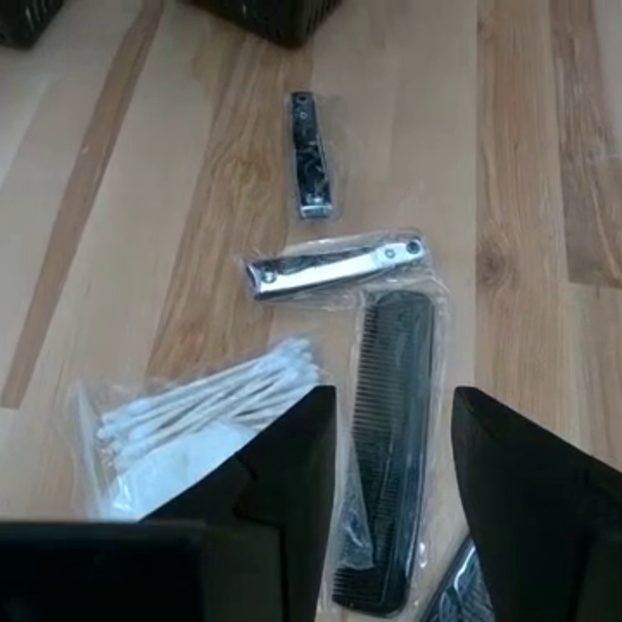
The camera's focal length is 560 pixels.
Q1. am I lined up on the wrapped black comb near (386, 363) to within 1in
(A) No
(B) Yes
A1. (A) No

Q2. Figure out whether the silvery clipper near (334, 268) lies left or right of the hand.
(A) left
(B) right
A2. (A) left

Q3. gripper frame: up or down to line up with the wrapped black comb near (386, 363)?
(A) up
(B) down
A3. (B) down

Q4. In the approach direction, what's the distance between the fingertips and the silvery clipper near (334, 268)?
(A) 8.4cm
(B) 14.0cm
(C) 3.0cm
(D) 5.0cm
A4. (B) 14.0cm

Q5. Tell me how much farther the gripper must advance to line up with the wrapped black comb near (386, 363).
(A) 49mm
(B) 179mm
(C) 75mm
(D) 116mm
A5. (D) 116mm

